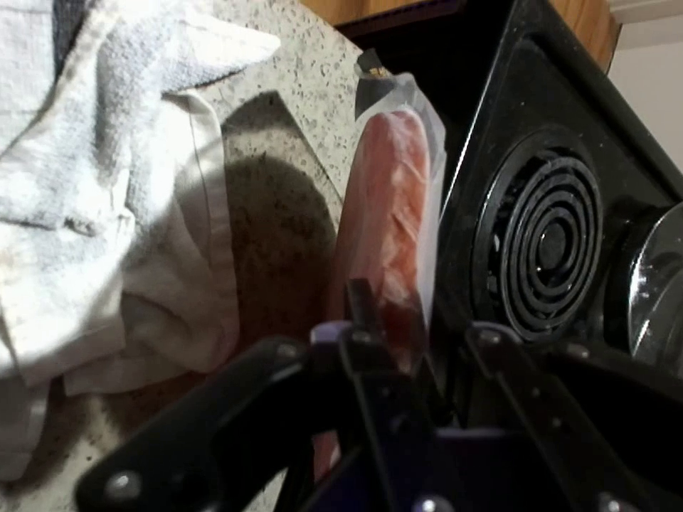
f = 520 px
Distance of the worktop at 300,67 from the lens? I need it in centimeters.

Around 31.6 cm

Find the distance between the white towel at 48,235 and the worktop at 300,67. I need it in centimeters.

Around 17.6 cm

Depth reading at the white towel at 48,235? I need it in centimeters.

Around 21.9 cm

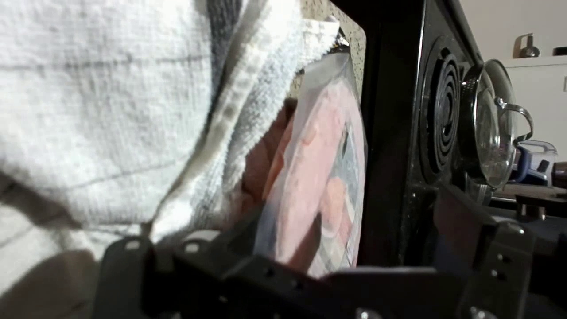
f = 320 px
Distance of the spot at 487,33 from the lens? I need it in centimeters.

Around 182.3 cm

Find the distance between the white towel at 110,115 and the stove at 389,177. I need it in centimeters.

Around 27.2 cm

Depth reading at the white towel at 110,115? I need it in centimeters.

Around 10.2 cm

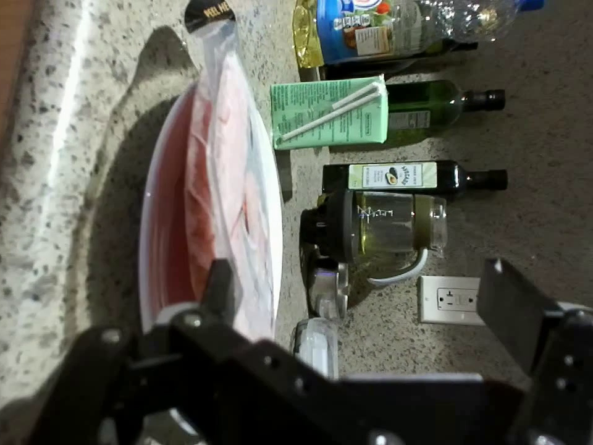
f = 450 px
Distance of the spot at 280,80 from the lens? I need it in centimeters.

Around 49.3 cm

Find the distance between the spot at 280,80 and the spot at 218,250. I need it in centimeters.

Around 35.5 cm

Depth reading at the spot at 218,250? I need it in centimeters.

Around 17.9 cm

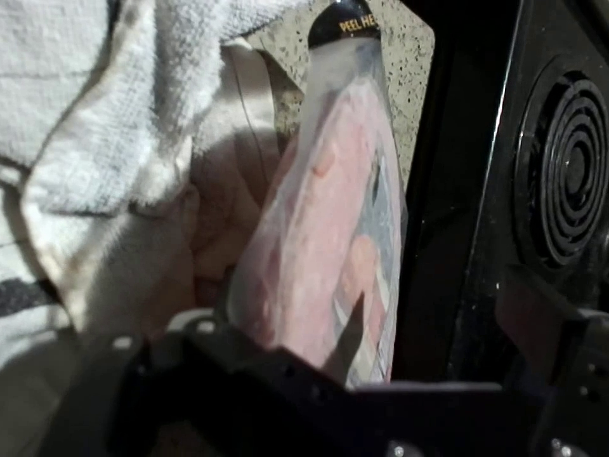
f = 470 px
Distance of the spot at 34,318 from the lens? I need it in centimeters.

Around 15.1 cm

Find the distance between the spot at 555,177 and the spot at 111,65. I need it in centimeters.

Around 33.2 cm

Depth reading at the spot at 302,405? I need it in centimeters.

Around 8.2 cm

